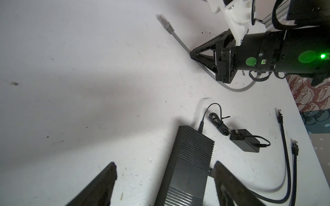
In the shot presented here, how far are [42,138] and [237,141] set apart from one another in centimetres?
33.5

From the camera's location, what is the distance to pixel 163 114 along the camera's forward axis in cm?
21.7

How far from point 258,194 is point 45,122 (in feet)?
1.391

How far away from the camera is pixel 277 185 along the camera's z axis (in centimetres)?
29.9

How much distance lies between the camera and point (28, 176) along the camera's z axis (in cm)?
13.0

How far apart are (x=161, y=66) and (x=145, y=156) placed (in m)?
0.163

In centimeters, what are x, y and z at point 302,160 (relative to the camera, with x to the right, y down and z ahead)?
(44.7, 18.5, 37.6)

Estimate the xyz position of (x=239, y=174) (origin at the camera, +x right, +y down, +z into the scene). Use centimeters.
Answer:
(16.5, 15.4, 25.5)

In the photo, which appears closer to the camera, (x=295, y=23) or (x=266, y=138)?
(x=295, y=23)

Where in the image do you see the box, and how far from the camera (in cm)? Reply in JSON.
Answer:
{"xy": [191, 160], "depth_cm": 18.7}

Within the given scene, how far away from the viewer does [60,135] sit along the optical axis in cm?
15.0

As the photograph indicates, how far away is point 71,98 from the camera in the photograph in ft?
0.540

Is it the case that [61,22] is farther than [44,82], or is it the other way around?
[61,22]

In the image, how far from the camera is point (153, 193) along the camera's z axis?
0.176 meters

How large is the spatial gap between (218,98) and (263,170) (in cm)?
20.6

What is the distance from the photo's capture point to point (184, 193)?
170mm

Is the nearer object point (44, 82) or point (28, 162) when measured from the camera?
point (28, 162)

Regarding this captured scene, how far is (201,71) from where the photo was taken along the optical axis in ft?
0.943
